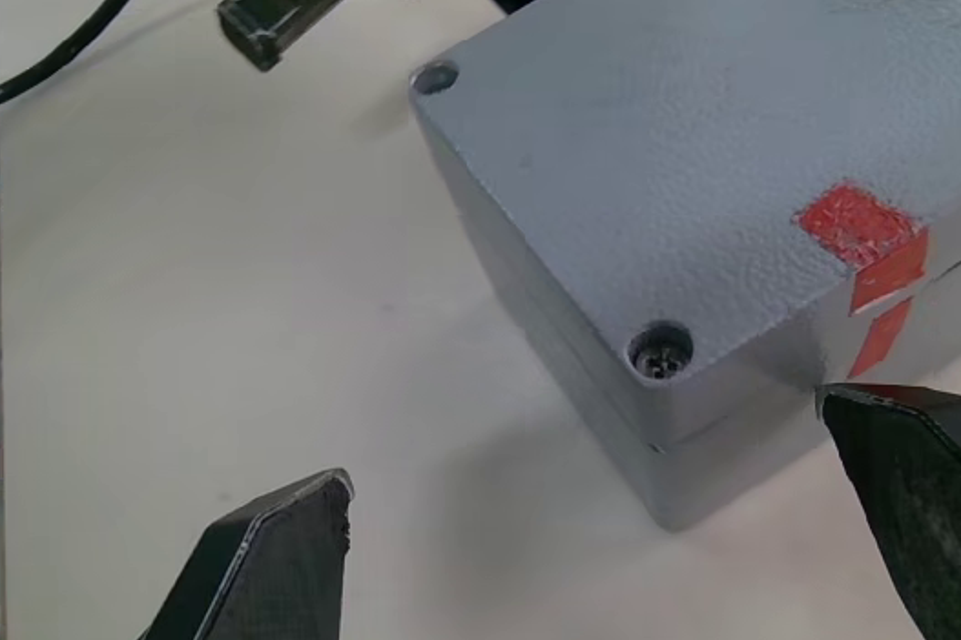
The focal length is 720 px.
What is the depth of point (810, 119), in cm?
9.7
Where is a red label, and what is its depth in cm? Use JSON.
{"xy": [872, 236], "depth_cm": 8.7}
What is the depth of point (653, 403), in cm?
8.5
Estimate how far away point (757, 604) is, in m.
0.12
